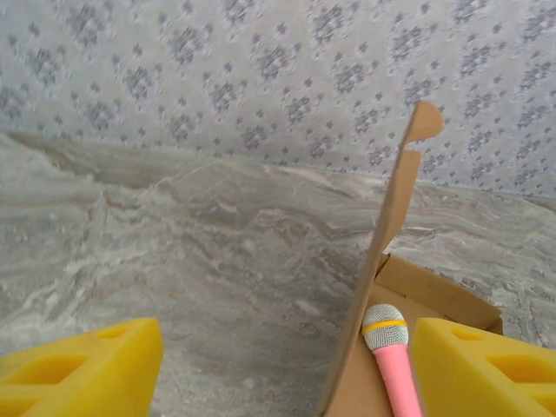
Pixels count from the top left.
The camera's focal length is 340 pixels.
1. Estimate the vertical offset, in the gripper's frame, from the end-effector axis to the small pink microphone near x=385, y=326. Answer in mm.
209 mm down.
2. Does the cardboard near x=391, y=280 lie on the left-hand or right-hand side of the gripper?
Right.
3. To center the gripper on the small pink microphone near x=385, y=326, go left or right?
Right.
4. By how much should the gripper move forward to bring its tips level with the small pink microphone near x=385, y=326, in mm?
218 mm.
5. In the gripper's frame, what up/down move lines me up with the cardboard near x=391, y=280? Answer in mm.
212 mm down.
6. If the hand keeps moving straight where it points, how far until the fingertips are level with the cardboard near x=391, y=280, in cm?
30.5 cm.
